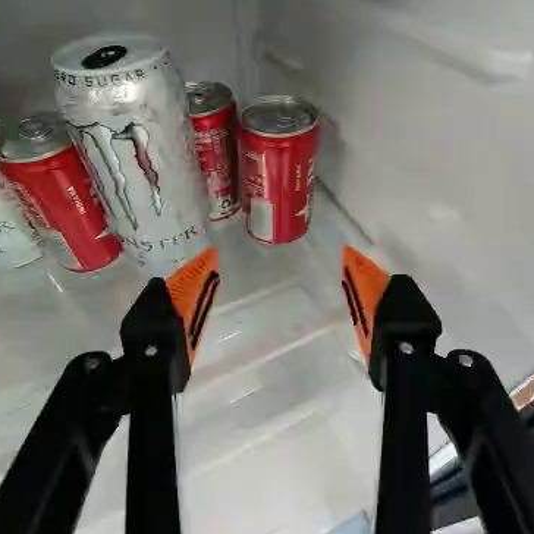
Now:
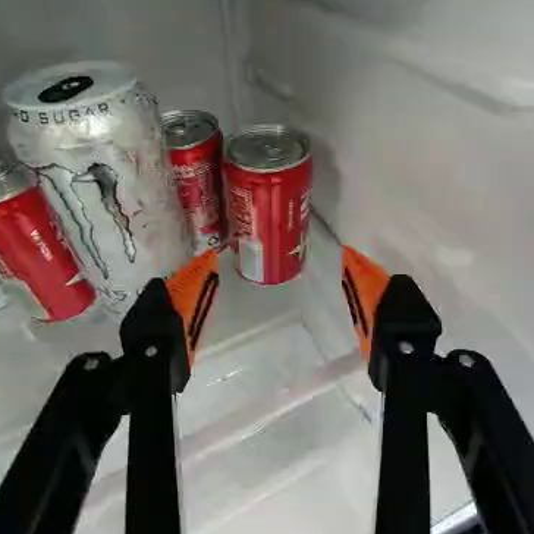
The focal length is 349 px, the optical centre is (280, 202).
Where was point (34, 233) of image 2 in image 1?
[70, 189]
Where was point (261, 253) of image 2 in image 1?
[271, 213]
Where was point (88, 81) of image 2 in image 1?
[122, 50]
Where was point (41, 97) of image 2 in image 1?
[84, 63]
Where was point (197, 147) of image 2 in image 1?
[213, 115]
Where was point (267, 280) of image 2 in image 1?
[276, 239]
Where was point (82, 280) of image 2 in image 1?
[110, 235]
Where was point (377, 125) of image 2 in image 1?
[379, 96]
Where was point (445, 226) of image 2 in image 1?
[436, 186]
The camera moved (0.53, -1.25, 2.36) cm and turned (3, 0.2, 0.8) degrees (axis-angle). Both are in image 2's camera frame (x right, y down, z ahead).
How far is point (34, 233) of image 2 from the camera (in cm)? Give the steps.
In image 1: (70, 189)
Lens distortion: small
Without the rotation = (70, 189) rotated by (-3, -0.2, -0.8) degrees = (68, 210)
Disparity in x = 68 - 34 = 34 px
Pixels from centre = 68 - 280 = -212 px
Depth = (focal length × move right - pixels from centre × move ahead) / disparity = (349 × 0.53 - (-212) × 2.36) / 34 = (184.97 - (-500.32)) / 34 = 685.29 / 34 = 20.2 cm
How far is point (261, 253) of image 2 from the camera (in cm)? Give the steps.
In image 1: (271, 213)
Lens distortion: small
Without the rotation = (271, 213) rotated by (-3, -0.2, -0.8) degrees = (270, 231)
Disparity in y = 231 - 253 = -22 px
Pixels from centre = 231 - 202 = 29 px
Depth = (focal length × move down - pixels from centre × move ahead) / disparity = (349 × (-1.25) - 29 × 2.36) / (-22) = (-436.25 - 68.44) / (-22) = -504.69 / (-22) = 22.9 cm
